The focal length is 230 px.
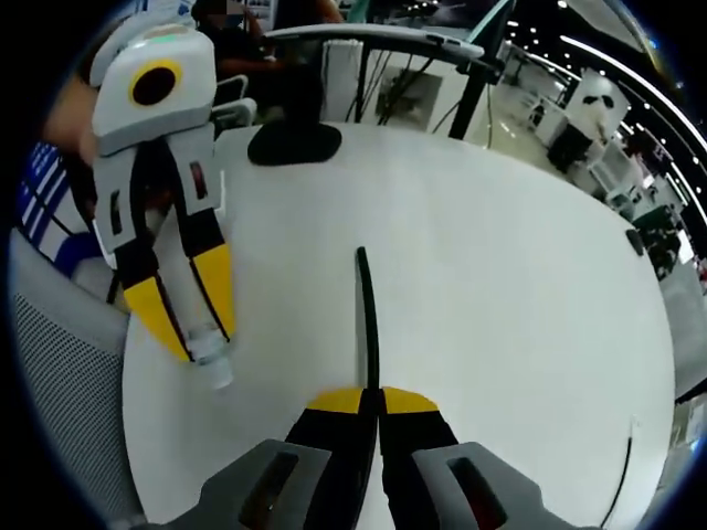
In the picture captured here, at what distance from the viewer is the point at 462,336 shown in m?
0.148

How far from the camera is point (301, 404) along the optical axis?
116 millimetres

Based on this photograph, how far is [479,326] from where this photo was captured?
153 mm

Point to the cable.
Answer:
(370, 317)

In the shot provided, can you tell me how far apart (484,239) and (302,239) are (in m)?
0.159

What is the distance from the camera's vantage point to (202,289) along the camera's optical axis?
102 millimetres

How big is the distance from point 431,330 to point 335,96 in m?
1.479

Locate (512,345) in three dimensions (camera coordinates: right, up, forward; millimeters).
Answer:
(113, -54, 148)

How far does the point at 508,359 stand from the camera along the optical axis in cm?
14.3

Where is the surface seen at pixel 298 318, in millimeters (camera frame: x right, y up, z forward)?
(-41, -28, 141)

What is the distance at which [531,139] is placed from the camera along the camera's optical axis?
246.2 cm

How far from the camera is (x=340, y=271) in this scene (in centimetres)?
16.0

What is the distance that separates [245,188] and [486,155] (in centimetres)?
31.8

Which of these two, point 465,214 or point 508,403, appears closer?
point 508,403

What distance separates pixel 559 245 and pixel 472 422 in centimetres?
23.6

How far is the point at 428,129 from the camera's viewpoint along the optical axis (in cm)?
149.5

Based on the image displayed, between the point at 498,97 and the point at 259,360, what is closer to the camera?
the point at 259,360

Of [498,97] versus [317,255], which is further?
[498,97]
